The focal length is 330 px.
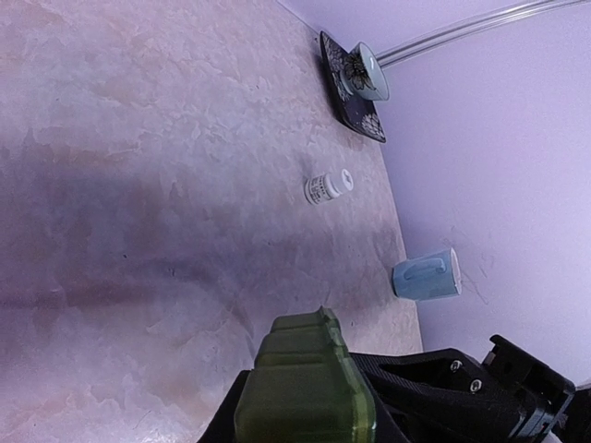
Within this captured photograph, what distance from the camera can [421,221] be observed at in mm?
709

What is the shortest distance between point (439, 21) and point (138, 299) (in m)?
0.788

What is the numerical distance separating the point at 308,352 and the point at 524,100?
760 millimetres

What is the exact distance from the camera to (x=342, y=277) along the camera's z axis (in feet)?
1.314

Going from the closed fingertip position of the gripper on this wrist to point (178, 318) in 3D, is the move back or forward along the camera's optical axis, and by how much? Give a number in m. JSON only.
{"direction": "forward", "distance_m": 0.107}

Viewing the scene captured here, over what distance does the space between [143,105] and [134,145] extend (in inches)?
1.39

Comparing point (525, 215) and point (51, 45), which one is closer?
point (51, 45)

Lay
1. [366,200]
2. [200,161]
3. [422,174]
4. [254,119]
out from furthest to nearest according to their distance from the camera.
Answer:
[422,174] > [366,200] > [254,119] > [200,161]

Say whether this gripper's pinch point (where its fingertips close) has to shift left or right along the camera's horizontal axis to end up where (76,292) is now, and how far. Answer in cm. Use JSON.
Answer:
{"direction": "left", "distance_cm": 12.3}

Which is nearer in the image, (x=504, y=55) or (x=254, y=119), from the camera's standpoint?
(x=254, y=119)

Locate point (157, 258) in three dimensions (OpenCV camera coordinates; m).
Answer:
(-0.091, 0.024, 0.200)

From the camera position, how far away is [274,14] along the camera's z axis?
1.413ft

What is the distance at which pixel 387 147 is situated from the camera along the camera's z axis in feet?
2.471

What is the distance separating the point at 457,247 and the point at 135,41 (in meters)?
0.692

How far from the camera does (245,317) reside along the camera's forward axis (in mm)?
252

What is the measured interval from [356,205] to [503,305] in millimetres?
430

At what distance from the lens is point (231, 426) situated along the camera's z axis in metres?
0.063

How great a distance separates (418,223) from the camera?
2.336ft

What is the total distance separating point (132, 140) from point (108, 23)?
0.106 metres

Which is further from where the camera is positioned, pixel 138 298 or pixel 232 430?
pixel 138 298

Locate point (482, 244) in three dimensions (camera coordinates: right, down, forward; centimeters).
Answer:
(40.4, 4.8, 63.1)

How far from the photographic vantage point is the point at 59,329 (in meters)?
0.134

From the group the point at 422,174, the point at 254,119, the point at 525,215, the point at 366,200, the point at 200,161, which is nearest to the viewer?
the point at 200,161

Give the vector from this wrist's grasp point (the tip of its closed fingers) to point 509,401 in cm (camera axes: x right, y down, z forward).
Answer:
(8.9, 2.5, 0.9)

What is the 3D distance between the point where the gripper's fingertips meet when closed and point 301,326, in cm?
1.9

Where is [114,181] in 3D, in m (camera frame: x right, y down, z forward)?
(-0.116, -0.026, 0.184)

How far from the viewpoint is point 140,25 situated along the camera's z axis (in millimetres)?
221
